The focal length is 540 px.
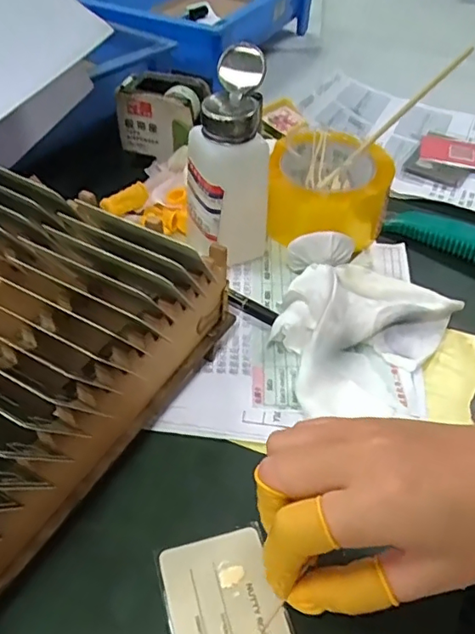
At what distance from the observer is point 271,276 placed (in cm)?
43.9

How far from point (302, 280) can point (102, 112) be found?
0.270 m

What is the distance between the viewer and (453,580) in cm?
22.1

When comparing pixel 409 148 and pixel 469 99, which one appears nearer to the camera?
pixel 409 148

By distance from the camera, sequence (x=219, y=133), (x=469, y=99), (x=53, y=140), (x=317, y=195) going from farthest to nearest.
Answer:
(x=469, y=99), (x=53, y=140), (x=317, y=195), (x=219, y=133)

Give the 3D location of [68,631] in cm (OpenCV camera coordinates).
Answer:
(-8.1, 15.1, 25.6)

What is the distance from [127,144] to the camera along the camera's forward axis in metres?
0.529

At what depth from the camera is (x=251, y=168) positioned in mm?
398

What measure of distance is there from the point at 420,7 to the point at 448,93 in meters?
0.175

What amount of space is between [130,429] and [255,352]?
11.1 cm

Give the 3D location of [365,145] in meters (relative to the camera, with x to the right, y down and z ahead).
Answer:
(0.106, -0.142, 0.451)

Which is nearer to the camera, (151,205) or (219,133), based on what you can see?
(219,133)

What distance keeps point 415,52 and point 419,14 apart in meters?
0.061

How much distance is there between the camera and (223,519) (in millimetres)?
299

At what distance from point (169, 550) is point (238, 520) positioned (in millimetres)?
41

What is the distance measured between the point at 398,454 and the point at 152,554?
0.144 m

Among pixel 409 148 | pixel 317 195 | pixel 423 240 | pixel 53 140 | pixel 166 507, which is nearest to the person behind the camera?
pixel 166 507

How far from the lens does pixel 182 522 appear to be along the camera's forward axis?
0.297 metres

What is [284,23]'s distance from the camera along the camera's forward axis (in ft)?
2.582

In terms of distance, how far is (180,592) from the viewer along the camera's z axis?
0.882 ft

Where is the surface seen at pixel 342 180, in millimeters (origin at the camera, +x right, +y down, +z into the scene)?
(93, -121, 483)

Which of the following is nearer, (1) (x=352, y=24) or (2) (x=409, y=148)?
(2) (x=409, y=148)

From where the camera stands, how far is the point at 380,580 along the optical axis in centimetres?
22.8
